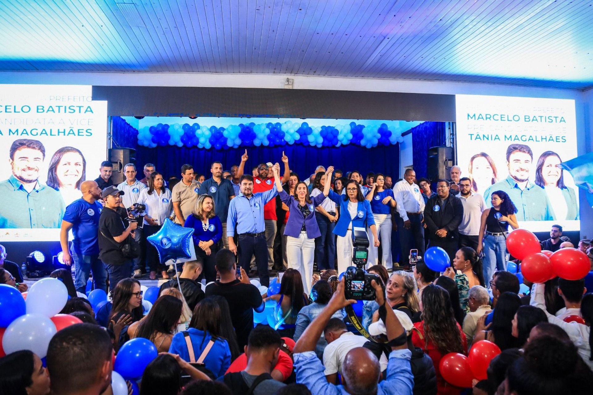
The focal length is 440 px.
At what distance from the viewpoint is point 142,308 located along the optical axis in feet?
10.8

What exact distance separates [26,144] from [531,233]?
6.84 m

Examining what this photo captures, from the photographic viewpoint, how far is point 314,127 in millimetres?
9578

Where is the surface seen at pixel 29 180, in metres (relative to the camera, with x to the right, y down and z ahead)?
(-4.04, -0.26, 6.63)

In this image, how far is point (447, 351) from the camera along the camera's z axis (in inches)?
93.7

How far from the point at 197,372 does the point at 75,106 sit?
6.07 metres

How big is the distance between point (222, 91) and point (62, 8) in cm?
252

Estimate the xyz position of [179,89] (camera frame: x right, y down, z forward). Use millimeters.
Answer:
(-1878, -1742, 7031)

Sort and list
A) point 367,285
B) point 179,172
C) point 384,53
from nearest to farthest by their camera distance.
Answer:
point 367,285
point 384,53
point 179,172

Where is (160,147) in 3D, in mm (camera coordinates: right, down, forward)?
(-2992, -1105, 9602)

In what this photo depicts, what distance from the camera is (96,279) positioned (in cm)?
486

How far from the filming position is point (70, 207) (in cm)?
464

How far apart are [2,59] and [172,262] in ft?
16.5

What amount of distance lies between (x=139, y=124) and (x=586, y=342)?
9092 millimetres

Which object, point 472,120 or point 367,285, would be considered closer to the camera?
point 367,285

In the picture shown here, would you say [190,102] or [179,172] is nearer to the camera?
[190,102]

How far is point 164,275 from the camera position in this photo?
18.8 feet

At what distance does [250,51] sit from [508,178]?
15.9 ft

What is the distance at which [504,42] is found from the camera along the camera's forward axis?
6.29 meters

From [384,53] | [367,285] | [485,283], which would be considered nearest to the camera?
[367,285]

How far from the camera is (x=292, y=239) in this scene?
5609 millimetres

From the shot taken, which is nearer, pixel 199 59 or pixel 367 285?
pixel 367 285

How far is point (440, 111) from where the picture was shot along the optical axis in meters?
7.48
